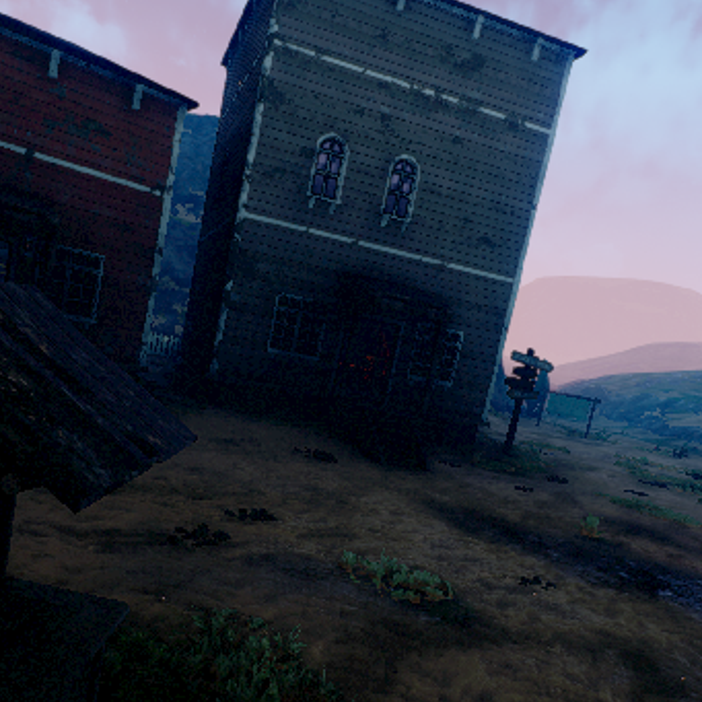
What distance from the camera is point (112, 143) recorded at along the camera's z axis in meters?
14.6

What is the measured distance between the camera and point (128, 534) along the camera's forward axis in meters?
6.44

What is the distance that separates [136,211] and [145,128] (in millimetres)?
1769

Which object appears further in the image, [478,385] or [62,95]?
[478,385]

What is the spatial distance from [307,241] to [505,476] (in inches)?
303

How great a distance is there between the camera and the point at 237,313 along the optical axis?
16.7 metres

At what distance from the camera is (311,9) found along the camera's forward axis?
55.3 feet

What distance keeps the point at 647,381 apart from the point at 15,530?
76.5 metres

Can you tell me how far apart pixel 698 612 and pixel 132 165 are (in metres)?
13.6

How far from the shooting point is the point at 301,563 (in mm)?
6685

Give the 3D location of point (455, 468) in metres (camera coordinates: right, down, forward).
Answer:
(2.53, 2.91, 16.12)

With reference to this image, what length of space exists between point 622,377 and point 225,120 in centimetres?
6878

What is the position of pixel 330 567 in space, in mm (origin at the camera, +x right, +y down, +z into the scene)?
(-222, 2290, 6732)

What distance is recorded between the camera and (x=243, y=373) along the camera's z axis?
55.2 feet

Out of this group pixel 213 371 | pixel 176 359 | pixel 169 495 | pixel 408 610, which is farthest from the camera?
pixel 176 359

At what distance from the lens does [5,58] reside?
13164 mm

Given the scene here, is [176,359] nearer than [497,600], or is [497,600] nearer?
[497,600]

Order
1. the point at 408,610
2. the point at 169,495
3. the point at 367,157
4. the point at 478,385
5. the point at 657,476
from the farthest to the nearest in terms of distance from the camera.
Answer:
the point at 657,476
the point at 478,385
the point at 367,157
the point at 169,495
the point at 408,610

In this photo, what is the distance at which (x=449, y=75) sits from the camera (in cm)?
1817

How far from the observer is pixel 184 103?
15.6 m

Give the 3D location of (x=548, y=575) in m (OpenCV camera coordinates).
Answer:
(2.51, 2.88, 8.35)

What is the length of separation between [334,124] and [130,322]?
277 inches

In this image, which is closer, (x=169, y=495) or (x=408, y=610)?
(x=408, y=610)
